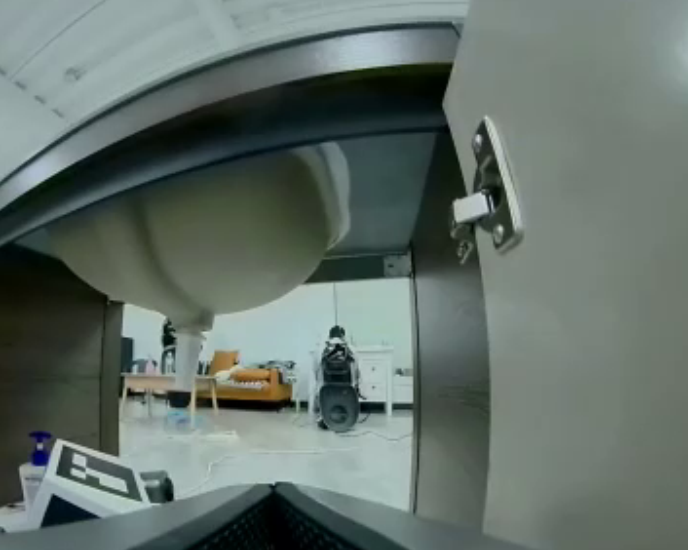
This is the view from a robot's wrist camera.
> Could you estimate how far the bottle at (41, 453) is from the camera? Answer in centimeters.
approximately 25.5 centimeters
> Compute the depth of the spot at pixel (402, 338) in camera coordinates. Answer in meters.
approximately 4.118 meters
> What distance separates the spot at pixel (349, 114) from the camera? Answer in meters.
approximately 0.200 meters
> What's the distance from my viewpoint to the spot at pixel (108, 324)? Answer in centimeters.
approximately 62.0 centimeters
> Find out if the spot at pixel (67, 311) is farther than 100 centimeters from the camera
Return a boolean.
false
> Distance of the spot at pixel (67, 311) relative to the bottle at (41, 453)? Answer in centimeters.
approximately 35.8 centimeters
